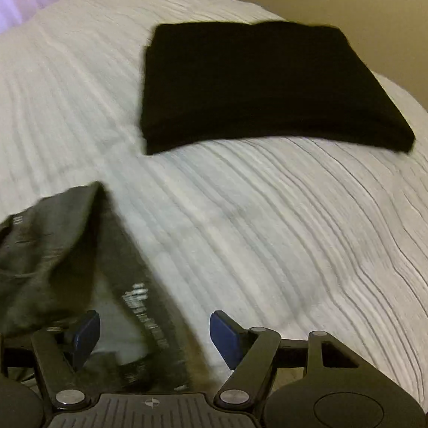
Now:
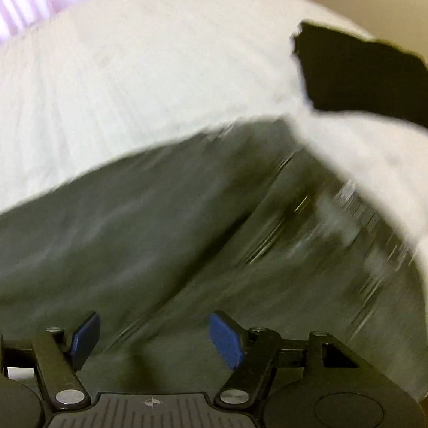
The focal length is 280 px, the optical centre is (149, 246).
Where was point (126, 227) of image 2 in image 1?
out of view
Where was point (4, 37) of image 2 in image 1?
out of view
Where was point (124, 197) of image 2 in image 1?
out of view
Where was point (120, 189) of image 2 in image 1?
out of view
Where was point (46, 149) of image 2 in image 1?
out of view
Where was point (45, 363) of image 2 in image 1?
on the gripper
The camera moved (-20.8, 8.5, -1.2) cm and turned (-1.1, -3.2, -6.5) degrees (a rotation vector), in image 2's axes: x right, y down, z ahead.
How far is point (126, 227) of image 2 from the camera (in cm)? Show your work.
Match in image 1: out of view, so can't triangulate
Depth ~ 27.2 cm
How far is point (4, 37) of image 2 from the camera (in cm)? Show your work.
Match in image 1: out of view, so can't triangulate
Depth ~ 109.1 cm
